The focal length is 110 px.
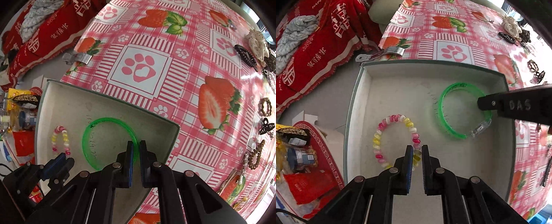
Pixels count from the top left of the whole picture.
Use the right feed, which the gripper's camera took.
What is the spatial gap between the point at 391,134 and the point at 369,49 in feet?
2.745

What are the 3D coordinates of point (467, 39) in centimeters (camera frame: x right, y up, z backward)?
(11.2, 15.9, -18.6)

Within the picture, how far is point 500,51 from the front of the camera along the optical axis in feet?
0.575

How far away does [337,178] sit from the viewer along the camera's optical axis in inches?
12.19

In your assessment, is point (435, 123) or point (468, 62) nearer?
point (435, 123)

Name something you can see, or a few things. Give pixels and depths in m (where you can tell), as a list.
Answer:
- beaded bracelet (396, 139)
- white box (397, 89): 0.155 m

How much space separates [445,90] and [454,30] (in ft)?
0.581

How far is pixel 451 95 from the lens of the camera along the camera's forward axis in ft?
0.468

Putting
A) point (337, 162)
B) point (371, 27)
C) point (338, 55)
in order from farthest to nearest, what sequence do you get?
point (338, 55) > point (371, 27) > point (337, 162)

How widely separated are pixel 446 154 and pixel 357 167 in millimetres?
118

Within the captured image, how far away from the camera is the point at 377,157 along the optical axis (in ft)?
0.413

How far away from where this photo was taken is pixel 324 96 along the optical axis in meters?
0.794

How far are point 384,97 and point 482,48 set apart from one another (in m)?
0.216

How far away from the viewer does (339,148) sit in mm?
417

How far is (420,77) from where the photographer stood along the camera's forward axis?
0.155 meters

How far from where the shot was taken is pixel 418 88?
0.153 m

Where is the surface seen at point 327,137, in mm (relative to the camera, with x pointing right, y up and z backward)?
(-408, -110, -408)

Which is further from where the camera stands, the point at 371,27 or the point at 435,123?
the point at 371,27
